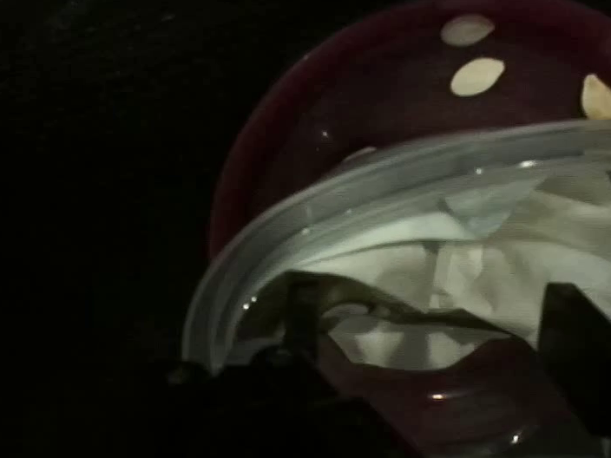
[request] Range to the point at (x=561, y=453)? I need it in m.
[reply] 0.233 m
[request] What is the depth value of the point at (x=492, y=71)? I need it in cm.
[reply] 22.9 cm
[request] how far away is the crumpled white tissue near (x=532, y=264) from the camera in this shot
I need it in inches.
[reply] 8.4 in
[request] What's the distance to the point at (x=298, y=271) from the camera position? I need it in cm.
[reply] 16.2 cm
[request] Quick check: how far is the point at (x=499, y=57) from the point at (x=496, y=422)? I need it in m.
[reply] 0.141 m
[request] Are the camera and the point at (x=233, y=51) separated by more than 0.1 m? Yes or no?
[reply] Yes
